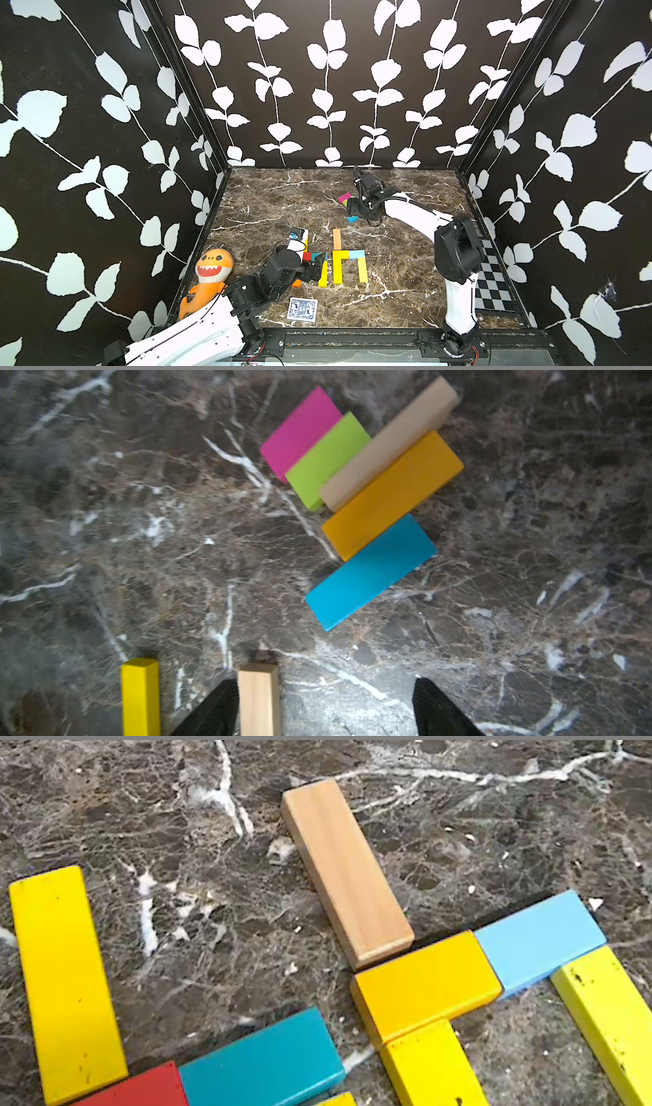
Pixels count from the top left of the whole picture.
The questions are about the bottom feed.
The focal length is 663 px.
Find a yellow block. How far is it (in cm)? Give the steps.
Position in the image: (64, 985)
Endpoints: (39, 875), (88, 1093)
Span in pixels = sqrt((88 - 39)^2 + (1093 - 875)^2) = 223 px
Physical span ≈ 8.9 cm
Depth = focal length * physical span / span in pixels = 663 * 8.9 / 223 = 26.5 cm
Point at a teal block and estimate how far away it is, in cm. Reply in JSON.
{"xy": [258, 1075], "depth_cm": 25.5}
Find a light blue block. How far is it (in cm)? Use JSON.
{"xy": [539, 937], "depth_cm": 30.8}
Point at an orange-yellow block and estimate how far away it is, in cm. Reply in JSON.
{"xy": [425, 985], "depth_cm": 28.6}
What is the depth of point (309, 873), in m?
0.320
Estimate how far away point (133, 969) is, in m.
0.285
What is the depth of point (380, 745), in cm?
37.2
